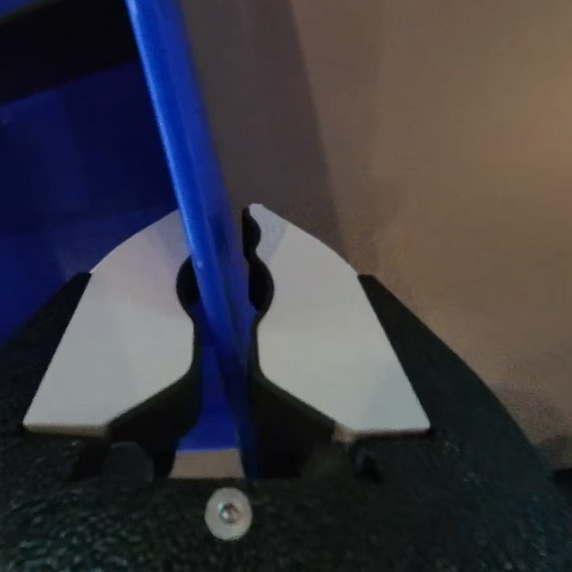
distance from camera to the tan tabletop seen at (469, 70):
0.154 m
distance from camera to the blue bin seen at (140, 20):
0.061 m
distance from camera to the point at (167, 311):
0.083 m
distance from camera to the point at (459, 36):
0.150 m
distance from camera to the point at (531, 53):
0.152 m
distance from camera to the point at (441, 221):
0.175 m
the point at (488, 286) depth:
0.185 m
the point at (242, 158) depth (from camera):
0.167 m
